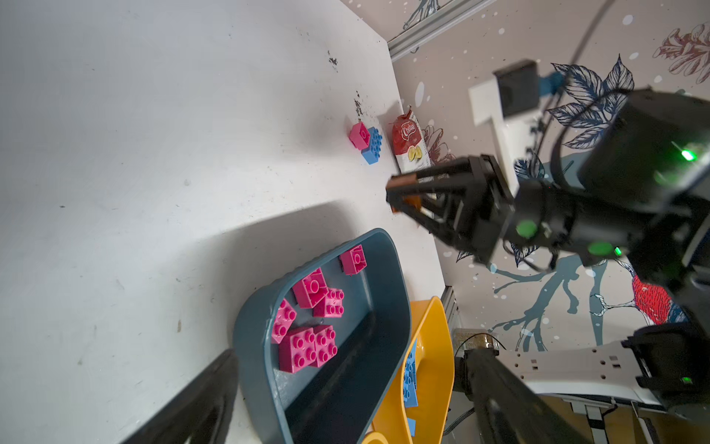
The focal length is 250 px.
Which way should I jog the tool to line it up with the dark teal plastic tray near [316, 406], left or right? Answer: left
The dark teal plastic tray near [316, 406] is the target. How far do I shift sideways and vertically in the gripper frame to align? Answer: left by 39 millimeters, then down by 206 millimeters
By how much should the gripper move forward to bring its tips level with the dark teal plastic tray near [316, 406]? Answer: about 96 millimeters
